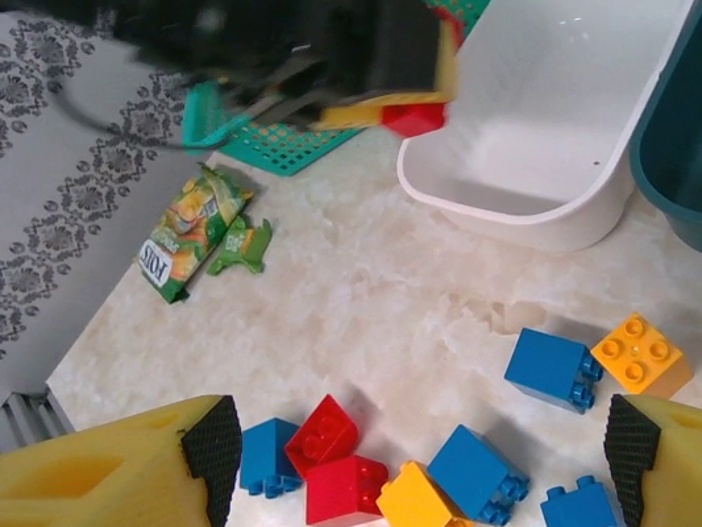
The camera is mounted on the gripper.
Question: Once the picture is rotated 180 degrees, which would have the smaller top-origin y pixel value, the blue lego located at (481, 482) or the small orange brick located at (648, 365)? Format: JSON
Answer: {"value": "the blue lego"}

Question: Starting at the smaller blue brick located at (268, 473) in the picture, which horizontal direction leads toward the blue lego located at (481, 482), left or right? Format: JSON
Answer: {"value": "right"}

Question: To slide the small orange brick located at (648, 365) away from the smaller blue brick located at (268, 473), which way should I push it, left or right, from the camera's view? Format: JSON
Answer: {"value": "right"}

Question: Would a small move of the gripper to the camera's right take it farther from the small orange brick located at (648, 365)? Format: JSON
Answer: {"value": "no"}

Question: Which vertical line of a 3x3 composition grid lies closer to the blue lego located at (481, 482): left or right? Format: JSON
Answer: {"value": "right"}

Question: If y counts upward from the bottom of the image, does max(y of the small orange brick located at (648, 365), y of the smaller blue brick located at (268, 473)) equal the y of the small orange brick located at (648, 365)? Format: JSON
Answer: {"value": "yes"}

